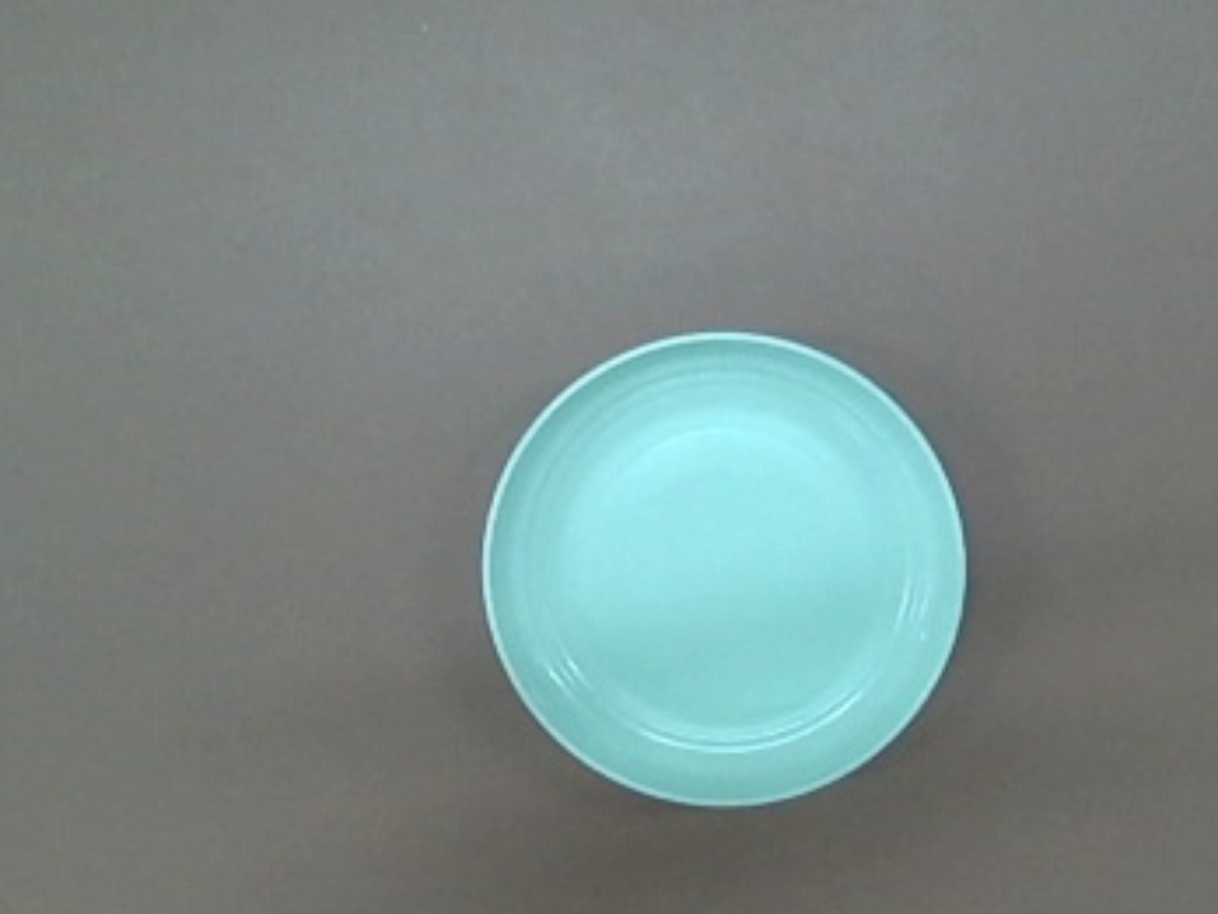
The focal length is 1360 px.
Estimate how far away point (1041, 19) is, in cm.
54.5
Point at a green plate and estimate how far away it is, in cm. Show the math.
Pixel: (722, 537)
Opposite edges: (484, 569), (964, 569)
Size in pixels = 964 - 484 = 480 px
Real size ~ 19.7 cm
Distance from the camera = focal length * real size / size in pixels = 1360 * 19.7 / 480 = 55.8 cm
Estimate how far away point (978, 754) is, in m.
0.599
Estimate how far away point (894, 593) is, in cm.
57.4
